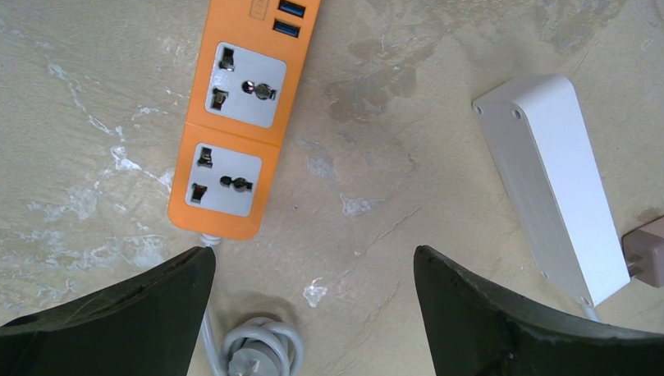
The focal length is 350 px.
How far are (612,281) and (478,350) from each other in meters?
0.206

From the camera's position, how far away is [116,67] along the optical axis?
0.187m

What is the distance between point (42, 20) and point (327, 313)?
237 mm

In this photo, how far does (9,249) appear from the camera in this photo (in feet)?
0.663

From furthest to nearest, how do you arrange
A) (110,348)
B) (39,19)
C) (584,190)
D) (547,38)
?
(547,38), (584,190), (39,19), (110,348)

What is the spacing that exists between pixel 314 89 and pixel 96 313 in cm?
16.3

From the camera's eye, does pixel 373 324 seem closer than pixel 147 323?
No

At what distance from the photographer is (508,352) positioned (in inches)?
2.76

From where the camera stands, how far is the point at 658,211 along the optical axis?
282 millimetres

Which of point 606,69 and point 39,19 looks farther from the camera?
point 606,69

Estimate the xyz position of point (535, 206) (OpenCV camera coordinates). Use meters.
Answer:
(0.133, 0.012, 0.229)

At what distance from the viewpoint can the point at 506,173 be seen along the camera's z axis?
238 mm

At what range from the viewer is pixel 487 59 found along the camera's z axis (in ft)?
0.732

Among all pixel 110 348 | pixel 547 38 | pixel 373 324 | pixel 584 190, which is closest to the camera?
pixel 110 348

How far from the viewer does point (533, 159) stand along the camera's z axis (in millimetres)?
201

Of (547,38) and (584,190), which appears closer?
(584,190)

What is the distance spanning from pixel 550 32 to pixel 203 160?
0.227 metres

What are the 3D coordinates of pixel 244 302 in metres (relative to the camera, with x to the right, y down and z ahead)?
(-0.059, 0.078, 0.238)

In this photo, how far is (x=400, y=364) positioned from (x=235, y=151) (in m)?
0.212

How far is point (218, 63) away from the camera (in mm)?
168

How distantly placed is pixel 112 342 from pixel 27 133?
0.561 feet

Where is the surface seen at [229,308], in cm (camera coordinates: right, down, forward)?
(-7.0, 8.2, 23.7)

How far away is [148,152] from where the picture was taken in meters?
0.202
